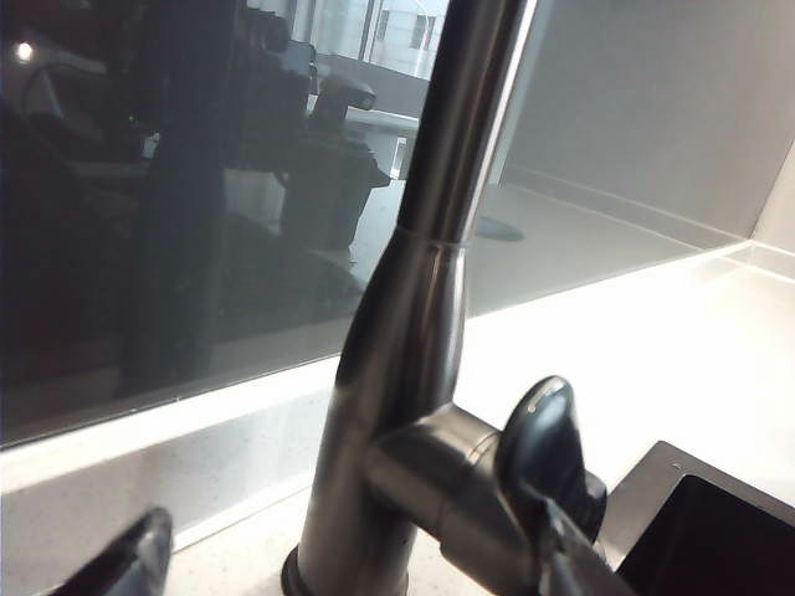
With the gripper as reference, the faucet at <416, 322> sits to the right.
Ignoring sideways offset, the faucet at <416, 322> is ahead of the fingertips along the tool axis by 3 inches.
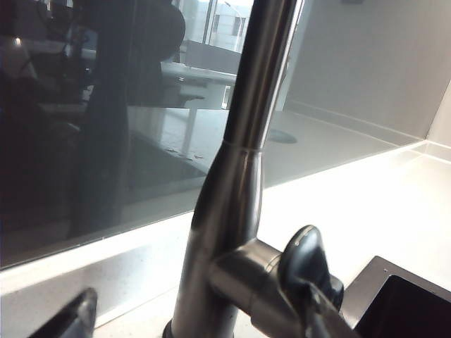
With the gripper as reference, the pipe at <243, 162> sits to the right.
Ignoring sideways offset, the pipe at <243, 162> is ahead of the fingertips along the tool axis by 3 inches.
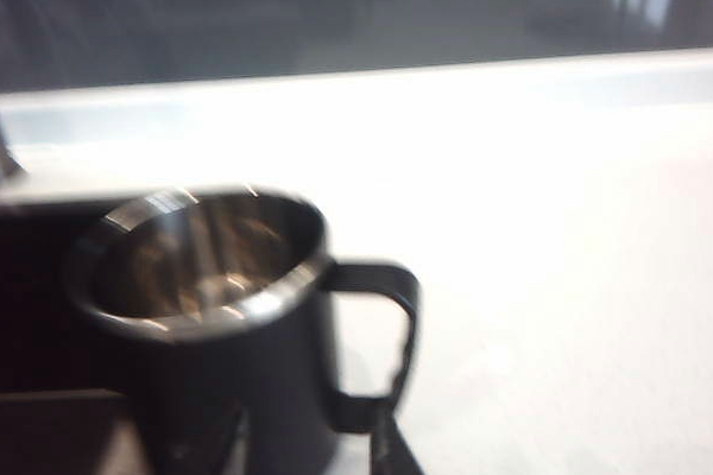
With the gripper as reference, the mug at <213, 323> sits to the left.
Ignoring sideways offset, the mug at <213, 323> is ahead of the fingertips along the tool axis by 2 inches.
